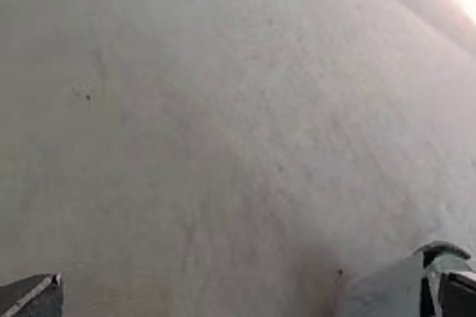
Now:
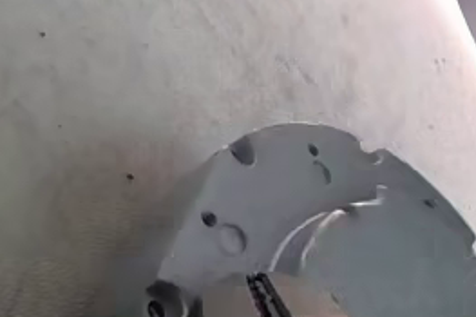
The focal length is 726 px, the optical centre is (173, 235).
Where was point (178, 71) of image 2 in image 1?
[361, 199]
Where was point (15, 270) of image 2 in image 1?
out of view
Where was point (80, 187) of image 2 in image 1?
[311, 274]
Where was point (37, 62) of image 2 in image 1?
[278, 188]
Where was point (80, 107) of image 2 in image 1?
[305, 220]
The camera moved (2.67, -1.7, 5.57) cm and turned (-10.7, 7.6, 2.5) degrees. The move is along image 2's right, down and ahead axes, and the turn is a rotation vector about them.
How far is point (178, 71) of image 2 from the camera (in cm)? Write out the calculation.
Match in image 1: (361, 199)
Lens distortion: small
Corrected for the turn = (361, 199) rotated by (10.7, -7.6, -2.5) degrees = (260, 57)
Parallax in x = 260 - 178 = 82 px
Pixels from centre = 260 - 173 = 87 px
Depth = (focal length * move right - pixels from centre * move ahead) / parallax = (726 * 2.67 - 87 * 5.57) / 82 = (1938.42 - 484.59) / 82 = 1453.83 / 82 = 17.7 cm
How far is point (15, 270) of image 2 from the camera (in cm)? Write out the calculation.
Match in image 1: out of view, so can't triangulate
Depth ~ 11.1 cm
